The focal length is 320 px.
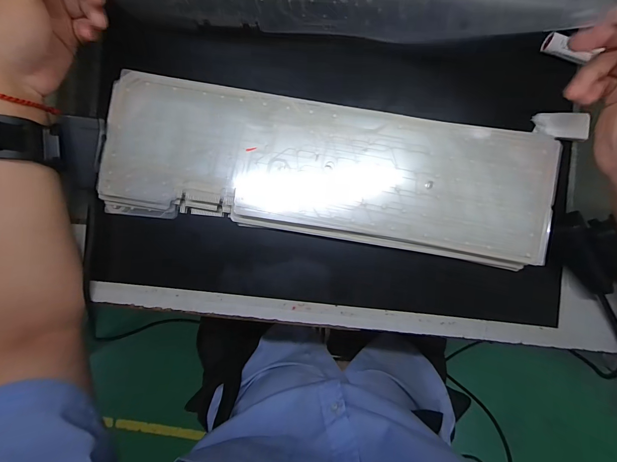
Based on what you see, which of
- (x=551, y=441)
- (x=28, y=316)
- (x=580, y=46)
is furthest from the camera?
(x=551, y=441)

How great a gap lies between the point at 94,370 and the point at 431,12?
24.46 inches

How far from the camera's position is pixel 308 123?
296mm

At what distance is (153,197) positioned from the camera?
1.022 ft

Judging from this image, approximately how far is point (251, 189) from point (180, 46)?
18.6 centimetres

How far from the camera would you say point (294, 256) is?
0.315 m

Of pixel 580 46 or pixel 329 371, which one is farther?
pixel 329 371

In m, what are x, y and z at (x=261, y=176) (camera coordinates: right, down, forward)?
(-0.044, -0.051, 0.296)

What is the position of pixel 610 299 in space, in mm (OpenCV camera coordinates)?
(284, 64, 296)

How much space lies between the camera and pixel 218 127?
0.304 meters

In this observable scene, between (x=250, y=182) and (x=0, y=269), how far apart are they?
8.78 inches

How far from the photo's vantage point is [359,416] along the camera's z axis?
12.82 inches

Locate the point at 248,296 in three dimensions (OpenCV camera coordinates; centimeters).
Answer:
(-6.1, 6.7, 32.1)

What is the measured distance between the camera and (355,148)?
0.957 ft

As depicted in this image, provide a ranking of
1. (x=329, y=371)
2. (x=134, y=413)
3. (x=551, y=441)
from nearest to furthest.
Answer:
(x=329, y=371) → (x=134, y=413) → (x=551, y=441)

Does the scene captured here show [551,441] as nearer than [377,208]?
No

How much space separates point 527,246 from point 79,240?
17.28 inches

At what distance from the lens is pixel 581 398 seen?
1.020 meters

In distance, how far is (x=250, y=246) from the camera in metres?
0.321

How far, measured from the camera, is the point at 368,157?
290 millimetres

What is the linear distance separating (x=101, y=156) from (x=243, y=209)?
152mm

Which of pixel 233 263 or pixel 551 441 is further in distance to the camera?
pixel 551 441

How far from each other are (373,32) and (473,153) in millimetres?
139
